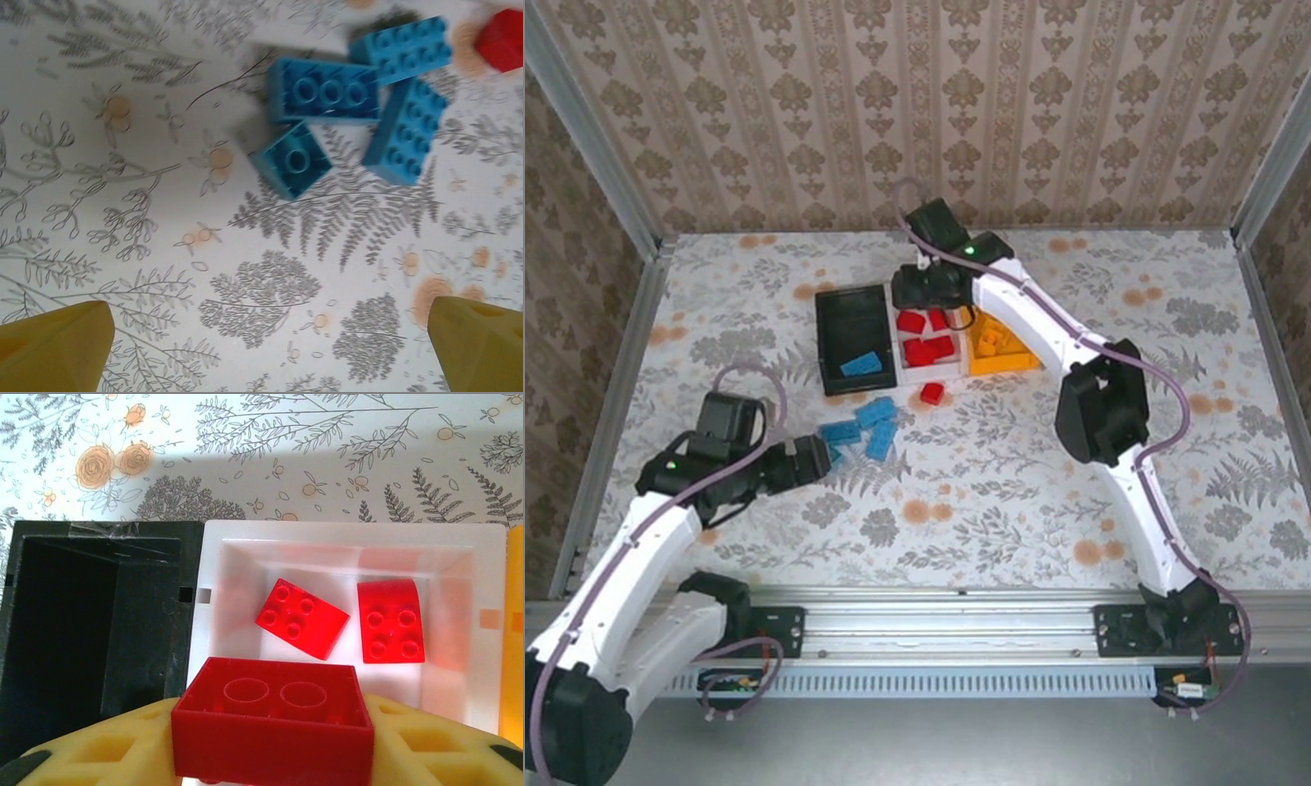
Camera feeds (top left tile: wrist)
### State the distance between the gripper fingertips and the loose red brick at (502, 37). Answer in millimeters. Just the number.
257

